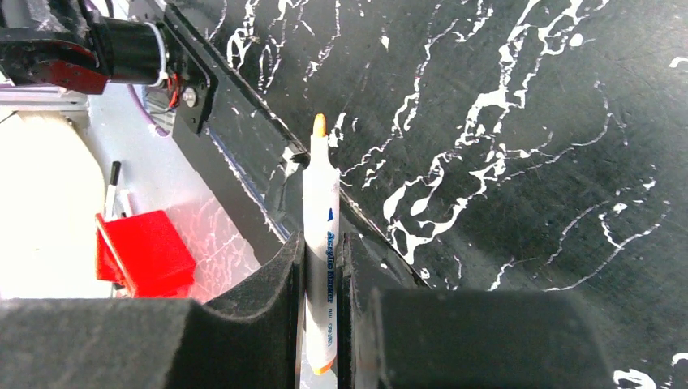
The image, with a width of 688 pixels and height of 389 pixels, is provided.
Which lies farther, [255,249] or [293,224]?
[255,249]

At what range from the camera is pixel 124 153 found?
0.541 m

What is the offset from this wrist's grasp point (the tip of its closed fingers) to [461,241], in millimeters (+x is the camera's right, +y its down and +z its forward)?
(74, 7, 49)

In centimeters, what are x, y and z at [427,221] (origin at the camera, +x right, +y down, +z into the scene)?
(5.0, 1.4, 21.0)

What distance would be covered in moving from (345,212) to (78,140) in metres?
0.623

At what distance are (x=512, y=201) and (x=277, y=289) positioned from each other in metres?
0.138

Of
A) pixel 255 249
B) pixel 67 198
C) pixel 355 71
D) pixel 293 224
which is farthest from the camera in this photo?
pixel 67 198

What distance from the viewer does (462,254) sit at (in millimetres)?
199

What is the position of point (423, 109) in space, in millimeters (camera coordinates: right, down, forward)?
(45, -50, 198)

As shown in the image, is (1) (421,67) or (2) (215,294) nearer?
(1) (421,67)

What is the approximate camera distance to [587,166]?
15.2 centimetres

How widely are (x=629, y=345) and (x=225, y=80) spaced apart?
0.341 meters

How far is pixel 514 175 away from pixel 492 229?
3.1 centimetres

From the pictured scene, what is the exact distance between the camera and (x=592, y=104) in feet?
0.482

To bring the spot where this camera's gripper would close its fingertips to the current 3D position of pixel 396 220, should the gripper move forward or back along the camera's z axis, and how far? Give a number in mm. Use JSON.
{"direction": "forward", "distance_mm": 76}

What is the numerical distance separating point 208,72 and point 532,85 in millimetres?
284

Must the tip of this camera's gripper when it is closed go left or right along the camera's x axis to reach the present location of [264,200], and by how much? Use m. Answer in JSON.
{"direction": "left", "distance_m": 0.064}

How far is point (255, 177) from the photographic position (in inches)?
12.65

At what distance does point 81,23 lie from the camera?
0.297 meters

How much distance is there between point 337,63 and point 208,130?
0.605ft

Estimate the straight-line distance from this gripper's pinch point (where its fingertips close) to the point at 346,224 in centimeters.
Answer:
10.6

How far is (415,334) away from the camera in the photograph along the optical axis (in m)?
0.031

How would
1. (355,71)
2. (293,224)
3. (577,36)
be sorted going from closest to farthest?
(577,36), (355,71), (293,224)

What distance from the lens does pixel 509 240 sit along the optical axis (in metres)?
0.180

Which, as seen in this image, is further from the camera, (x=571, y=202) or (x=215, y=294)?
(x=215, y=294)

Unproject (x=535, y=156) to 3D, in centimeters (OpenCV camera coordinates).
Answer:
(9.0, -2.0, 16.5)

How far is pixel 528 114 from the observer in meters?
0.164
